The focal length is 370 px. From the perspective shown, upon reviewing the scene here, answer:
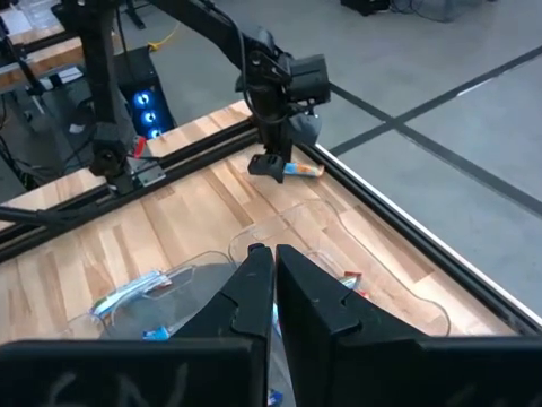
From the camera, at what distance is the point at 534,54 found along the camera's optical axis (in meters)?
2.572

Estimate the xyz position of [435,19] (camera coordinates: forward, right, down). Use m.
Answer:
(3.156, 1.370, -1.538)

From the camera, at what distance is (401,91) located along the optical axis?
246.2 centimetres

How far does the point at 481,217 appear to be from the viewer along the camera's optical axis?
1.683 metres

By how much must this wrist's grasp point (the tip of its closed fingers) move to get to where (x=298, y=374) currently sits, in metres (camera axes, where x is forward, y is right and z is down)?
(-0.028, 0.003, 0.020)

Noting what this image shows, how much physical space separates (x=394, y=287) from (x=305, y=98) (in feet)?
1.049

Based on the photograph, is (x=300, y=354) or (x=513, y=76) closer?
(x=300, y=354)

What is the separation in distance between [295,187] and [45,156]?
188.8 centimetres

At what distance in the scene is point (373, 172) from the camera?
1.946 metres

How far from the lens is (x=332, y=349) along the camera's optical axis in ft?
0.202

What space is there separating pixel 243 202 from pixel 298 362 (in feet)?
2.094

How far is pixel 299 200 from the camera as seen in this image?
2.311ft

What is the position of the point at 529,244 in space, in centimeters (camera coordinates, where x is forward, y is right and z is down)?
(156.3, 104.4, 16.7)

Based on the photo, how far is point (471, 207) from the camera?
1.728 m

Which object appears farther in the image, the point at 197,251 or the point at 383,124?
the point at 383,124

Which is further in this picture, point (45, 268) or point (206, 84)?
point (206, 84)

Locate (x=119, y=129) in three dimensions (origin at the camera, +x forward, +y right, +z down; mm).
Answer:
(649, -276, -134)

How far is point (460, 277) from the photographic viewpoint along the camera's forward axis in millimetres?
554

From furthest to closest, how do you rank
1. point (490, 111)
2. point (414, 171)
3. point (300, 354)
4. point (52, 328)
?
1. point (490, 111)
2. point (414, 171)
3. point (52, 328)
4. point (300, 354)

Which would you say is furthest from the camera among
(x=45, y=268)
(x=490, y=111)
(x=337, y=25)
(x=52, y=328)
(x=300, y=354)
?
(x=337, y=25)

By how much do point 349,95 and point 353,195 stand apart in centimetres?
195.8

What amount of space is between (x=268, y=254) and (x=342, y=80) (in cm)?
272.5

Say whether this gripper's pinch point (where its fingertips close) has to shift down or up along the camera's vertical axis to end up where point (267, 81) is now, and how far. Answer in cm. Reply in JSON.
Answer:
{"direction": "up", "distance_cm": 20.9}

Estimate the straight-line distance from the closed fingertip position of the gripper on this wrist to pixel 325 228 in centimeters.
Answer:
54.8

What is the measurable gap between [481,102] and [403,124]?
50.4 centimetres

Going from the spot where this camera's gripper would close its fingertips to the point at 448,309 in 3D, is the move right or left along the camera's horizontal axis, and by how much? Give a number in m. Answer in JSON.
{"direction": "right", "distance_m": 0.244}

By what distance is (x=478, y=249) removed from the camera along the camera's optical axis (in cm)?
156.8
